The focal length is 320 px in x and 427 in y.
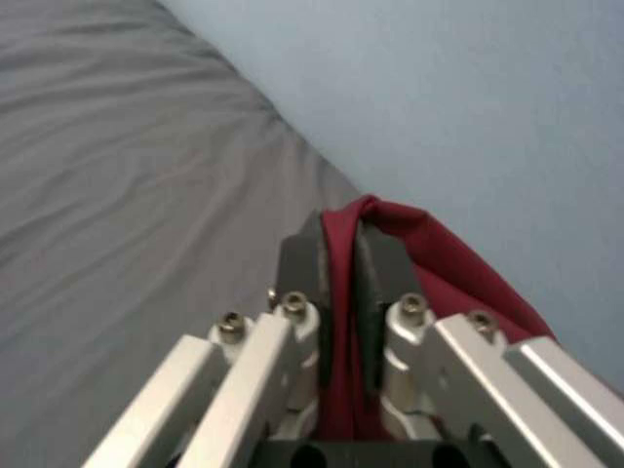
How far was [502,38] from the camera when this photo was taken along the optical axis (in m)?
0.332

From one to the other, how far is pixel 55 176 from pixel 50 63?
20.4 cm

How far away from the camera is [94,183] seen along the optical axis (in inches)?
15.14

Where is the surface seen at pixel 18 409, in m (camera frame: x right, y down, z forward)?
(-0.234, 0.104, 0.253)

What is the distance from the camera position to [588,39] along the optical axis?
286 millimetres

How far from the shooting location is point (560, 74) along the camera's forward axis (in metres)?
0.308

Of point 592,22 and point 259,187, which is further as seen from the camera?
point 259,187

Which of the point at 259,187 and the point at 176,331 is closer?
the point at 176,331

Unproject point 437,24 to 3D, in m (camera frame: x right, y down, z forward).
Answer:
(0.153, -0.189, 0.374)

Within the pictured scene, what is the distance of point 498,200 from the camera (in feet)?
1.272

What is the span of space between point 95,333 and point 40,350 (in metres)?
0.041

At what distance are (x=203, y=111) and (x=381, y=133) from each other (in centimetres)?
28.8

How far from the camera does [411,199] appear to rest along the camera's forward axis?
481mm

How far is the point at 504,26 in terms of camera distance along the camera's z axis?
32.8 centimetres

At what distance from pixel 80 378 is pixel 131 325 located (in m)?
0.052

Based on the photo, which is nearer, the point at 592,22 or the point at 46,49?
the point at 592,22

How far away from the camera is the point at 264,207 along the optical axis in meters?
0.444
